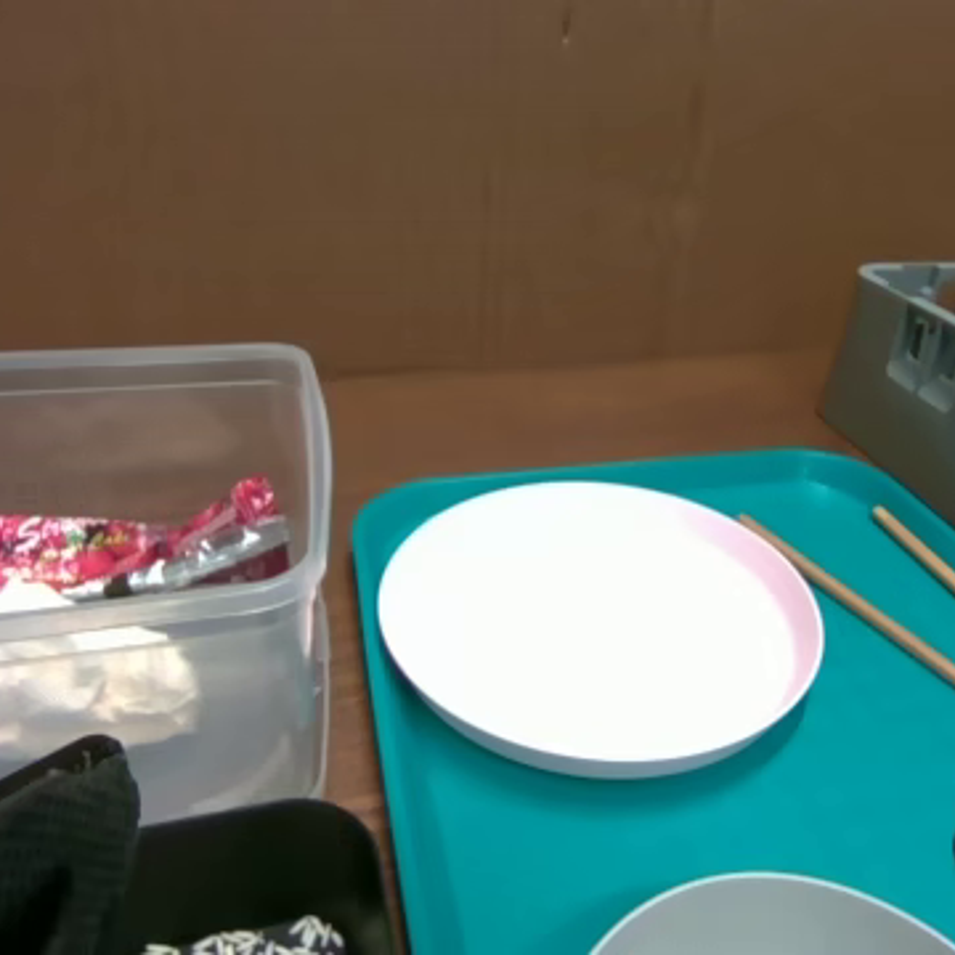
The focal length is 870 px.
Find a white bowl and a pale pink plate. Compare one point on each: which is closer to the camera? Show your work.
White bowl: at (757, 913), depth ≈ 22.4 cm
Pale pink plate: at (598, 622), depth ≈ 37.6 cm
Compare the depths: 22.4 < 37.6
Closer to the camera: white bowl
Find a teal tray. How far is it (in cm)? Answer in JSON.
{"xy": [534, 850], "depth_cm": 28.2}
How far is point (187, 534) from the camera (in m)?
0.36
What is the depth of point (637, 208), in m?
0.61
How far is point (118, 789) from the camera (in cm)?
9.2
